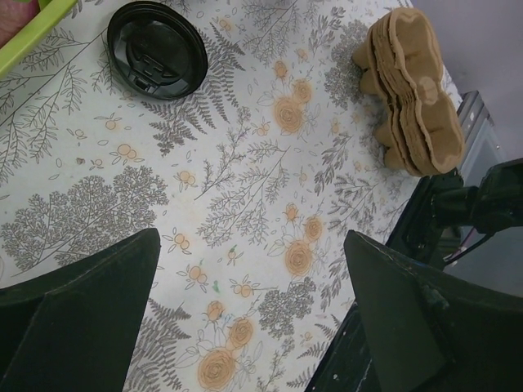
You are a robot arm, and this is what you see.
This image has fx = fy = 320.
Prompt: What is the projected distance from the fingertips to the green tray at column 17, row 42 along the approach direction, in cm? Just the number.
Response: 10.4

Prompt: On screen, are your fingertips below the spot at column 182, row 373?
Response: no

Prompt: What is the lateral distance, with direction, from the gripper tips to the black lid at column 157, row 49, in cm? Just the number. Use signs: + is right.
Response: -9.3

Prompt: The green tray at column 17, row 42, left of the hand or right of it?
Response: left

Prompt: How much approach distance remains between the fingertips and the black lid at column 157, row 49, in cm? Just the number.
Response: 22.1

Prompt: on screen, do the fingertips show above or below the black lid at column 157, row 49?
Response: below

